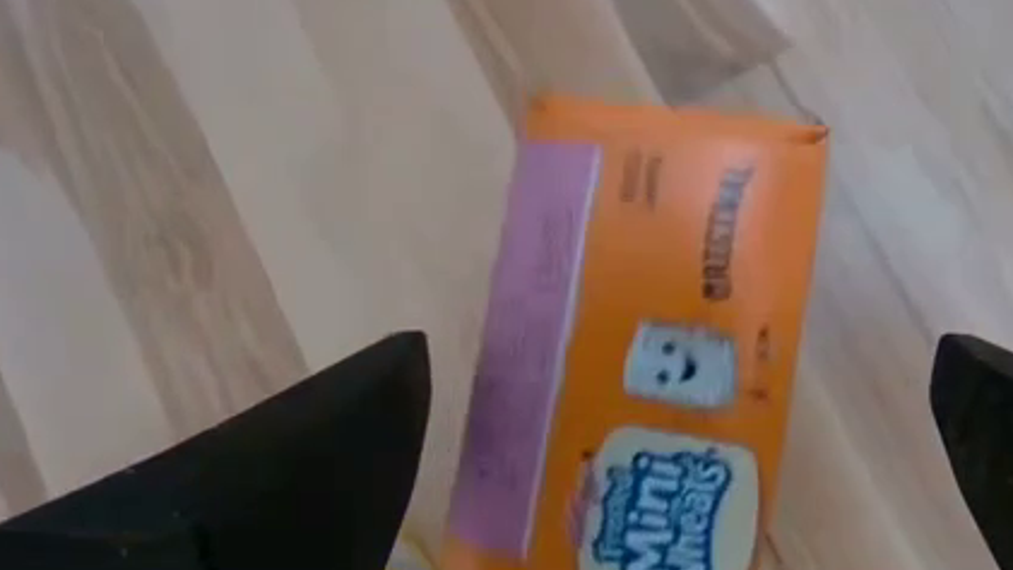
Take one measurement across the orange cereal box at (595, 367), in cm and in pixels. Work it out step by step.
Actual size ≈ 3.9 cm
Opposite edges: (484, 347), (787, 403)
Apparent size = √((787 − 484)² + (403 − 347)²) = 308 px
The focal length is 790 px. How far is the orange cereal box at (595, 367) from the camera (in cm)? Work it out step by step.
Depth = focal length × actual size ÷ apparent size = 790 × 3.9 ÷ 308 = 10.0 cm
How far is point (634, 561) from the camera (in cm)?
9.4
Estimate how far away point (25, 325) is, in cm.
23.9
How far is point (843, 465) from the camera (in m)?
0.211
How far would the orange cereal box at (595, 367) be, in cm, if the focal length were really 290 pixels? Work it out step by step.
Depth = focal length × actual size ÷ apparent size = 290 × 3.9 ÷ 308 = 3.7 cm
